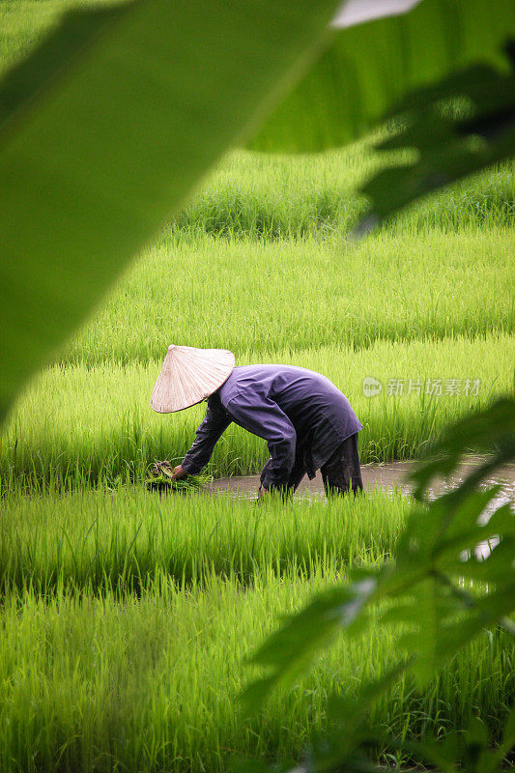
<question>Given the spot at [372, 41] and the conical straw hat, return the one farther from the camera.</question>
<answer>the conical straw hat</answer>
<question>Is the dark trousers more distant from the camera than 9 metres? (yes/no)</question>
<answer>no</answer>
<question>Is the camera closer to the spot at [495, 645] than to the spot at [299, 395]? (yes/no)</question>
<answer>yes</answer>
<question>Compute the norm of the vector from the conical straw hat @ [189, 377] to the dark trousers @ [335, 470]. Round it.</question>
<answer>0.8 metres</answer>
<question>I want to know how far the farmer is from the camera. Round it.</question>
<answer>4.3 metres</answer>
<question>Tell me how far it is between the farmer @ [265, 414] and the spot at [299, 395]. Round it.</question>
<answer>0.3 metres</answer>
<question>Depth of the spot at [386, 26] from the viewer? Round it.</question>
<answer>1.9 metres</answer>
